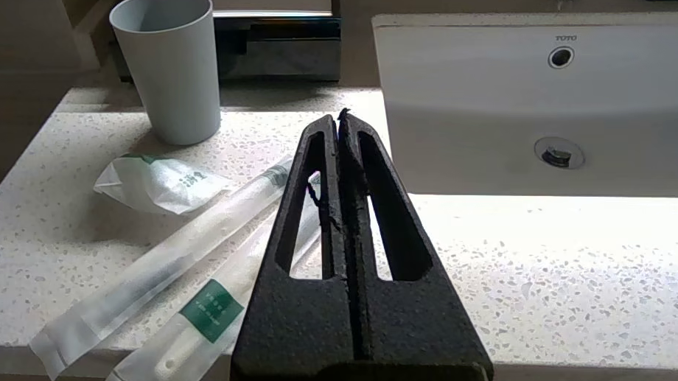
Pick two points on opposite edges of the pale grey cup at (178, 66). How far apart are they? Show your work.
Real span: about 6.4 cm
Edges: (130, 70), (216, 64)
Apparent span = sqrt((216 - 130)^2 + (70 - 64)^2) = 86 px
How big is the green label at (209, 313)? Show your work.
Real span: about 2.7 cm
Edges: (196, 327), (229, 293)
Apparent span = sqrt((229 - 196)^2 + (327 - 293)^2) = 47 px
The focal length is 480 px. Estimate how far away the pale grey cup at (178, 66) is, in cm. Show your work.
Depth = focal length * real span / apparent span = 480 * 6.4 / 86 = 35.7 cm
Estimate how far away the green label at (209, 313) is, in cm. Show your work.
Depth = focal length * real span / apparent span = 480 * 2.7 / 47 = 27.6 cm
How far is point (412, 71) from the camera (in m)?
0.625
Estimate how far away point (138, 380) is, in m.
0.259
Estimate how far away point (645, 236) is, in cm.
32.0
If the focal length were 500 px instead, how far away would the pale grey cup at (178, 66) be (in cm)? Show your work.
Depth = focal length * real span / apparent span = 500 * 6.4 / 86 = 37.2 cm
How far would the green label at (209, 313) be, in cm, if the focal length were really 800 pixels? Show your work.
Depth = focal length * real span / apparent span = 800 * 2.7 / 47 = 46.0 cm
